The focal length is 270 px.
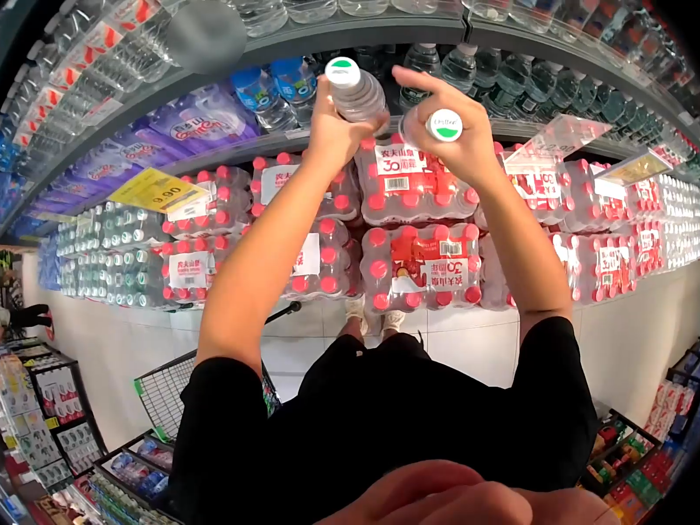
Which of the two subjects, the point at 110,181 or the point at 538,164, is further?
the point at 110,181

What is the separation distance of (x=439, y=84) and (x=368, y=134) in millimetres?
117

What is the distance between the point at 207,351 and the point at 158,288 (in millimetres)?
507

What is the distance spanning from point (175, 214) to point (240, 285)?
468mm

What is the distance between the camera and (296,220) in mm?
321

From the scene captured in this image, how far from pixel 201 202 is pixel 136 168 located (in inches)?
10.09

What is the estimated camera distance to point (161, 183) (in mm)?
426

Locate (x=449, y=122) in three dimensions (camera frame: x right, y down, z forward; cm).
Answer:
(9.4, -12.7, 21.1)

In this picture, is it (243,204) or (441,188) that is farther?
(243,204)

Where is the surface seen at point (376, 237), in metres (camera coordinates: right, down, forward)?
(0.050, -0.046, 0.508)

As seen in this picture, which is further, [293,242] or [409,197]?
[409,197]

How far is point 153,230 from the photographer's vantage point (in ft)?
1.973

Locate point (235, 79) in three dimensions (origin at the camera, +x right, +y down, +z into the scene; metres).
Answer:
(-0.183, -0.306, 0.339)

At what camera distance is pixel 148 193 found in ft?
1.445

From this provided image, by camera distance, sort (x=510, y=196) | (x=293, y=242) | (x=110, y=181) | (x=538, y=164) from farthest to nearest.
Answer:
(x=110, y=181), (x=538, y=164), (x=293, y=242), (x=510, y=196)

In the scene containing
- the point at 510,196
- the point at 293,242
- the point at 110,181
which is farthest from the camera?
the point at 110,181

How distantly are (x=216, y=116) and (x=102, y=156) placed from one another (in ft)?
1.209

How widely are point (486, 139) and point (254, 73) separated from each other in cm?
36.2

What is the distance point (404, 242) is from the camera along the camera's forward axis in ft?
1.610

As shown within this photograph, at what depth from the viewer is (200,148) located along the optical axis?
517 mm

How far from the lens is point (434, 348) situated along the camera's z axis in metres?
1.562

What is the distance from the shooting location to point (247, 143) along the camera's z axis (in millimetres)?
526

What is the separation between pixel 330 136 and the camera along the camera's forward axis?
297 millimetres
